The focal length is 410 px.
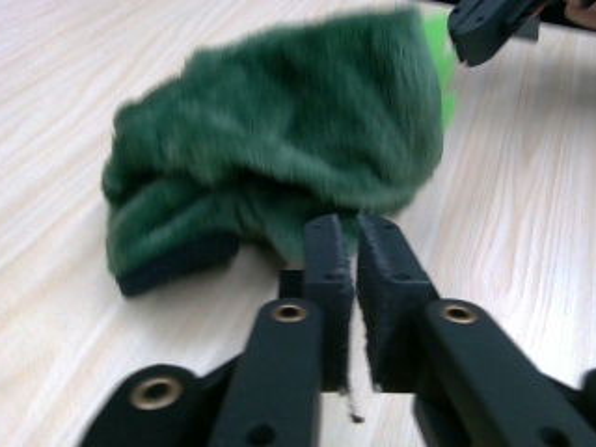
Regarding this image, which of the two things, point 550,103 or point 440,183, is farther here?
point 550,103

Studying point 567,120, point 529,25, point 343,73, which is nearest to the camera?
point 343,73

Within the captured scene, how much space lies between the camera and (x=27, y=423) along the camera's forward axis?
153 mm

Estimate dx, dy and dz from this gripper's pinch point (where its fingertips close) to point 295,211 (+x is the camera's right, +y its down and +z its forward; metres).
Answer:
(-0.015, -0.013, 0.061)

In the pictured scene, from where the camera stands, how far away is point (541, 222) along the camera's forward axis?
0.212 metres

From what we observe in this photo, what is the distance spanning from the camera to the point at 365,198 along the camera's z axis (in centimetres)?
17.0

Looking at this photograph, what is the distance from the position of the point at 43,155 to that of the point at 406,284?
9.83 inches

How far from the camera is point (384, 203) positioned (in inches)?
6.91

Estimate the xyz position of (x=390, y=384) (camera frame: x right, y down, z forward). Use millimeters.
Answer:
(18, 31, 78)

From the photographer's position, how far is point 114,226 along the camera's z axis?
176 millimetres

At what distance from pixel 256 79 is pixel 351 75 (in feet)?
0.137

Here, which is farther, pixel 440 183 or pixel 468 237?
pixel 440 183

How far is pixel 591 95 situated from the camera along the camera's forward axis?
11.30 inches

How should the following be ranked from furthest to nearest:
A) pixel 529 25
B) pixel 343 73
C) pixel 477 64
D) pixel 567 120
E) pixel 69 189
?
pixel 529 25
pixel 567 120
pixel 69 189
pixel 477 64
pixel 343 73

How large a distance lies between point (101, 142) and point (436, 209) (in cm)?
20.5

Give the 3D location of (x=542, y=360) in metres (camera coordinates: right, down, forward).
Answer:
(0.103, 0.058, 0.165)

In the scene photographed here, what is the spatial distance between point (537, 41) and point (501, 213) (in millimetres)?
212

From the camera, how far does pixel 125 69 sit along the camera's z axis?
30.9cm

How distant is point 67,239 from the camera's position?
0.679 feet

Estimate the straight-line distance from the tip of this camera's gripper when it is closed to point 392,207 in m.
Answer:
0.078

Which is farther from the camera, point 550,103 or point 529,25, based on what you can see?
point 529,25

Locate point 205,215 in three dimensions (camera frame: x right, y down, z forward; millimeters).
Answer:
(-40, -4, 176)

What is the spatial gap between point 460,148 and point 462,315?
0.204 metres

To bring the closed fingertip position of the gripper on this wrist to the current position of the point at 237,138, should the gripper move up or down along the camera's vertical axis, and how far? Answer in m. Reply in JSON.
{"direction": "up", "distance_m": 0.042}

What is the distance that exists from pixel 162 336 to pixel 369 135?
12.2 cm

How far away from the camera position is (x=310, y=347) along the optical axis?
2.39 inches

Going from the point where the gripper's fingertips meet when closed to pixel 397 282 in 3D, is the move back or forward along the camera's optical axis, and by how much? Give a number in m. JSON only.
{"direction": "back", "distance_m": 0.039}
